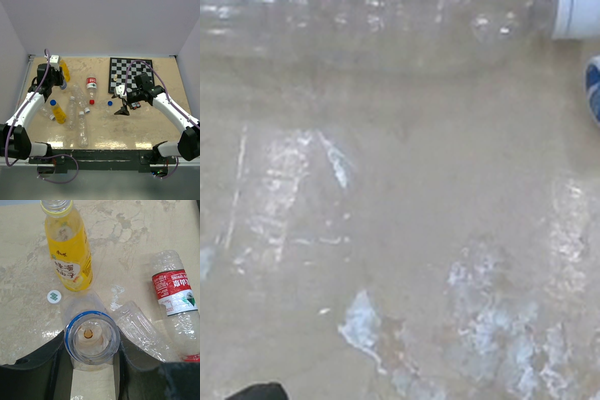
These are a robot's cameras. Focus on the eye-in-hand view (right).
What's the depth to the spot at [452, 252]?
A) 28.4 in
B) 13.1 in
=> B
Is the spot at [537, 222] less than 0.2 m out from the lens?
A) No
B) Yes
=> A
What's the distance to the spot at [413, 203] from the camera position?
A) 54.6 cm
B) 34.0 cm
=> B
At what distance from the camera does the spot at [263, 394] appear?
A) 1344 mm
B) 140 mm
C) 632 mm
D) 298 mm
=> B
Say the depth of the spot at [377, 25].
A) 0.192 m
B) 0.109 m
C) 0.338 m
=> C
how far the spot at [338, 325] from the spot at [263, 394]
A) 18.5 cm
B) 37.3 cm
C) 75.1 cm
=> A
